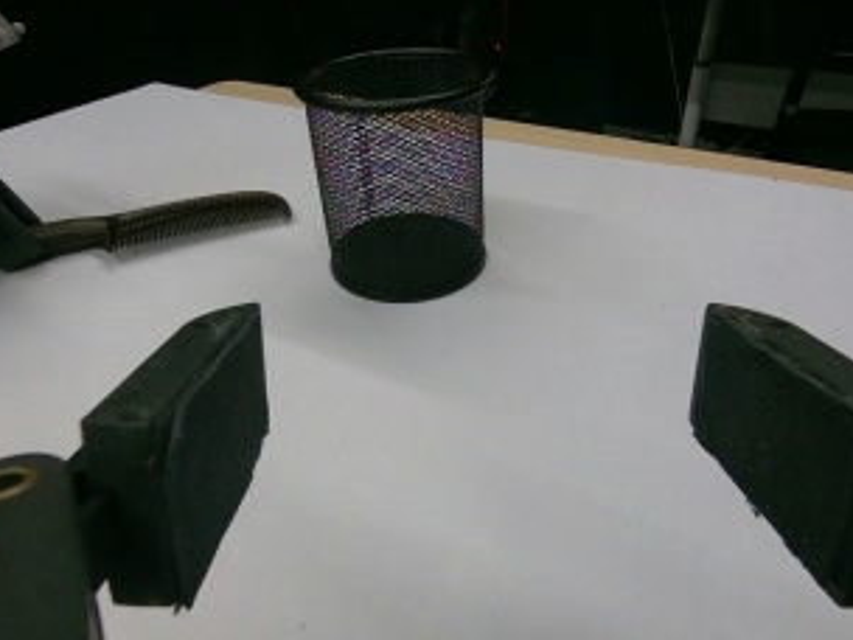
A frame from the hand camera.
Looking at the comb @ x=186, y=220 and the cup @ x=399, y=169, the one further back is the comb.
